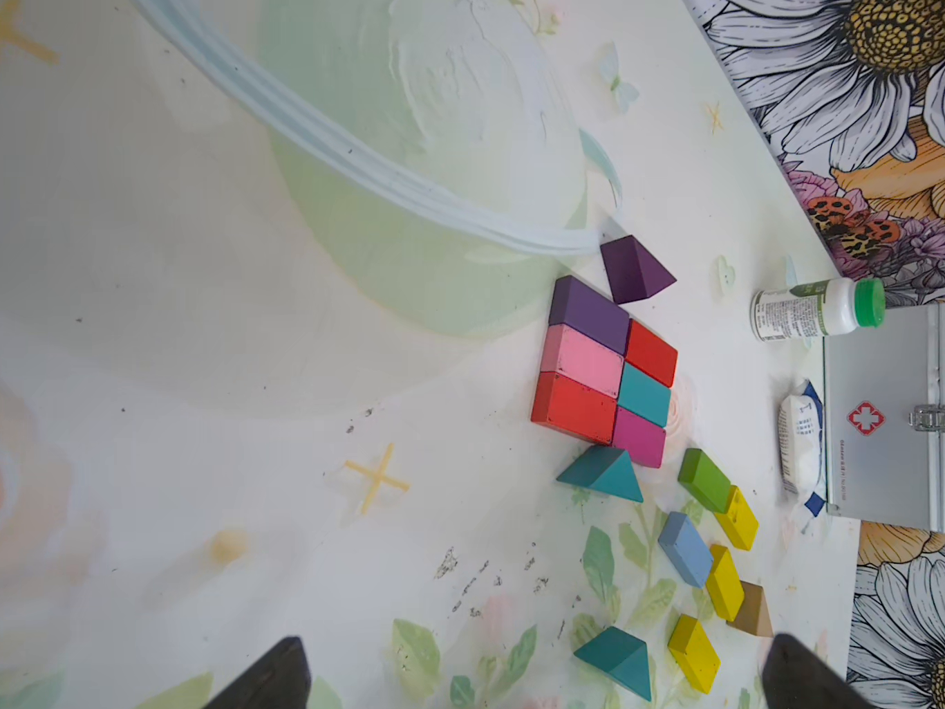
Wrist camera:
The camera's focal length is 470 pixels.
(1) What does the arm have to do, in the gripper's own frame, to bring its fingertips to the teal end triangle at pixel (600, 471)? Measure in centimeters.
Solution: right: 3.6 centimeters, down: 7.9 centimeters, forward: 17.8 centimeters
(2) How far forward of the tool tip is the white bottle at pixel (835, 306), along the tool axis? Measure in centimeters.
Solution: 35.3 centimeters
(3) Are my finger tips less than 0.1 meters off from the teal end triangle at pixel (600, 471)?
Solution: nope
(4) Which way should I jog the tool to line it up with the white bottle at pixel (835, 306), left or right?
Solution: right
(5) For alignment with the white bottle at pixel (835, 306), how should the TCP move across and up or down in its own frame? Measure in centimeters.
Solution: right: 26.9 centimeters, down: 3.1 centimeters
